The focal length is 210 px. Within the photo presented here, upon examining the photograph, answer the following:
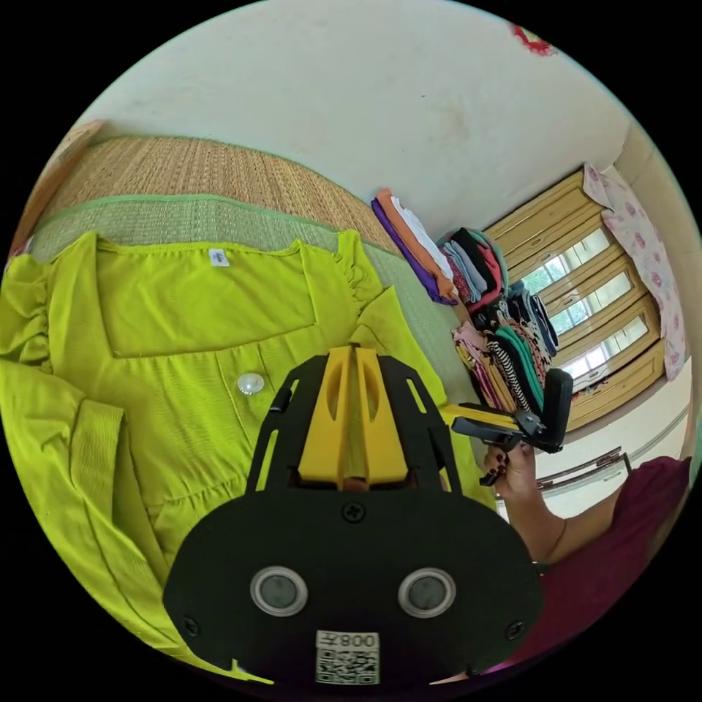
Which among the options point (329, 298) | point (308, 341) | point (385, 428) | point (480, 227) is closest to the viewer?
point (385, 428)

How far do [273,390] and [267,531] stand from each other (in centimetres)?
17.8

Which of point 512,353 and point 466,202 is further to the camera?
point 466,202

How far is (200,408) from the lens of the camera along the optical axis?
15.0 centimetres

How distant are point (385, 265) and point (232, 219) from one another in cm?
46.5

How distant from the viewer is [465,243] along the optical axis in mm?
1257

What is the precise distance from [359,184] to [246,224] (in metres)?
0.720

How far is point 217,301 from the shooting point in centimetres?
19.9

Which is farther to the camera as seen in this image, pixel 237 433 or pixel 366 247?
pixel 366 247

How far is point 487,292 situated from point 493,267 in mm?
199

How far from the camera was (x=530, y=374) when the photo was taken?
60.5 centimetres

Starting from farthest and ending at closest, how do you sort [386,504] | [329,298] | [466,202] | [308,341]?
[466,202] > [329,298] > [308,341] > [386,504]

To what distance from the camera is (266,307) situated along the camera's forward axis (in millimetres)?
245

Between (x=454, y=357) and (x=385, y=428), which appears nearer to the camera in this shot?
(x=385, y=428)

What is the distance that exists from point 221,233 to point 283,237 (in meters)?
0.123

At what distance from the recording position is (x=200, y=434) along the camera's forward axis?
14.2 cm

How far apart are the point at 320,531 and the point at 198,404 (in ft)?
0.555

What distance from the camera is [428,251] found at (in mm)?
752

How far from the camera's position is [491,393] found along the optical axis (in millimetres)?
690

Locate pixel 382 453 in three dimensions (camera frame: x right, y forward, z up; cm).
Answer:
(1.0, 6.8, -3.4)

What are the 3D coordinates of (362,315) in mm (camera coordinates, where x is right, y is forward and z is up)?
(16, 358, 74)

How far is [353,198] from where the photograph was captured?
2.377 feet

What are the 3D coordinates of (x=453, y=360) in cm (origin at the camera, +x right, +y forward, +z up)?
(36.6, 69.9, -1.0)
